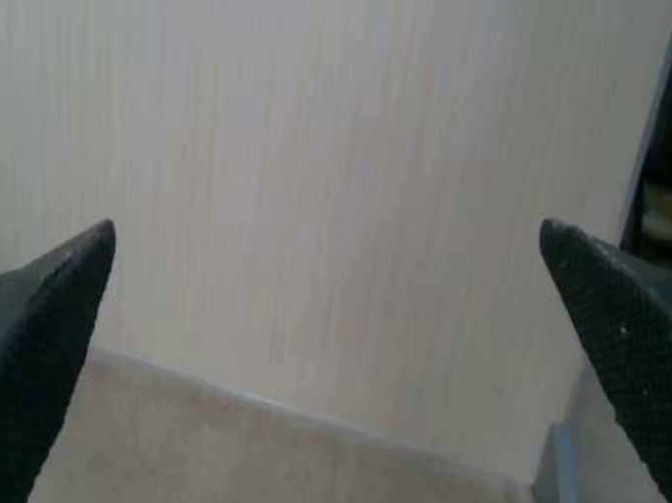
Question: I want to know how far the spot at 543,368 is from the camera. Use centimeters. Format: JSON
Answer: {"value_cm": 81.2}

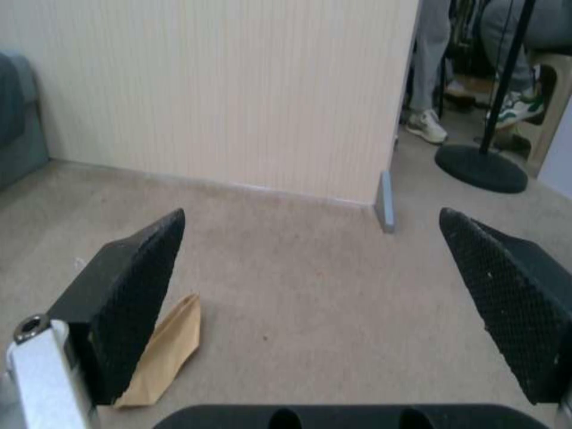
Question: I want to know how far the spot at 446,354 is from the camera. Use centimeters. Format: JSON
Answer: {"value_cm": 59.6}

